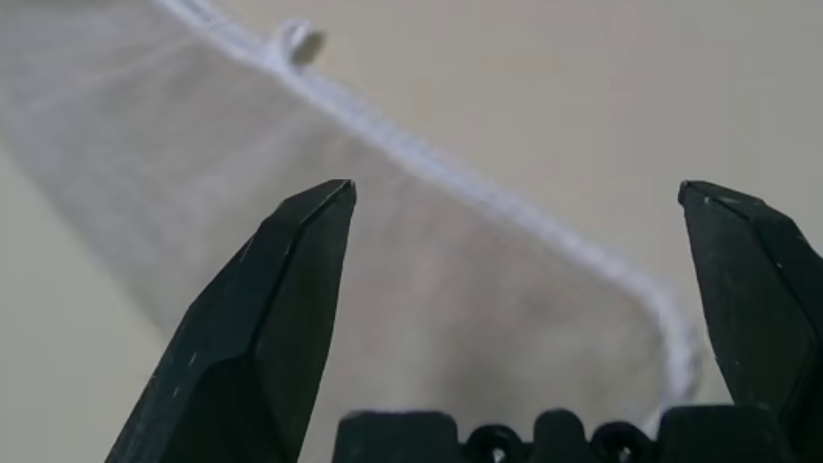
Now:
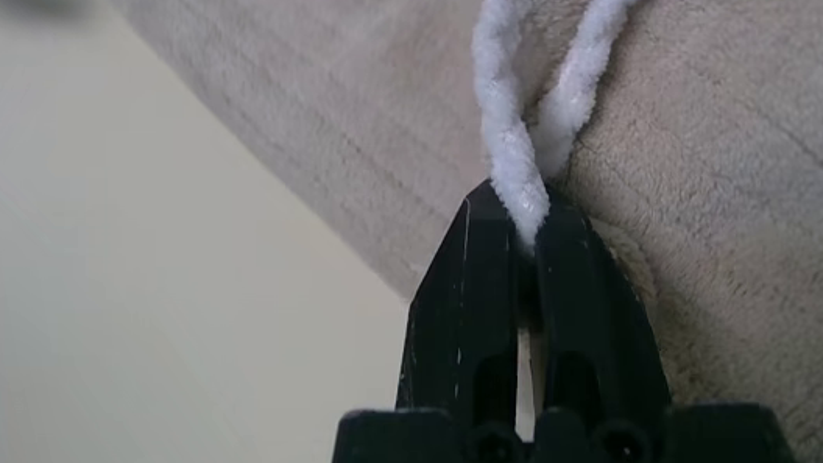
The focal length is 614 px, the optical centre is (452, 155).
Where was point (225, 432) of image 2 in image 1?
out of view
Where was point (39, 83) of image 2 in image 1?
out of view
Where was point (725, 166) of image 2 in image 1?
hidden
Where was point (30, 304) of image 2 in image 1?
out of view
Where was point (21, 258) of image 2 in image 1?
out of view
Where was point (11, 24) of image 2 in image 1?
out of view
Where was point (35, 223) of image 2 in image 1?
out of view
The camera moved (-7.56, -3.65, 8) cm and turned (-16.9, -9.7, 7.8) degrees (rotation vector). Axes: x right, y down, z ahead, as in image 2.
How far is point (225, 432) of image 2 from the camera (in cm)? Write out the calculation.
Same point in image 1: out of view, so can't triangulate
Estimated depth: about 16.5 cm
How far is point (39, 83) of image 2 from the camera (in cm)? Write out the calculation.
Same point in image 1: out of view, so can't triangulate
Estimated depth: about 24.4 cm
